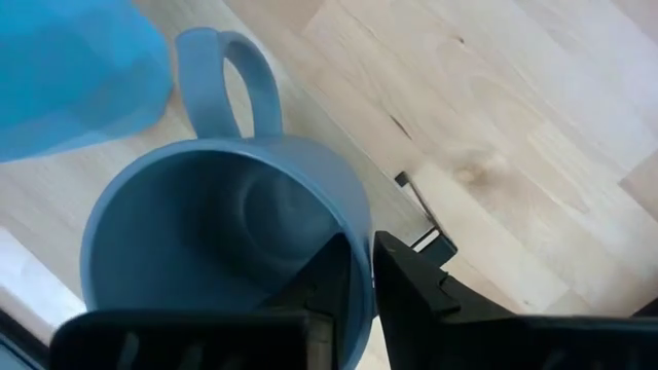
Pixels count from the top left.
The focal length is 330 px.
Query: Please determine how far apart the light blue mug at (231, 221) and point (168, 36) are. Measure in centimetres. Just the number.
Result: 10.5
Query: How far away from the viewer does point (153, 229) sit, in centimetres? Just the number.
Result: 11.4
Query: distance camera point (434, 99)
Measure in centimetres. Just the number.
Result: 29.8
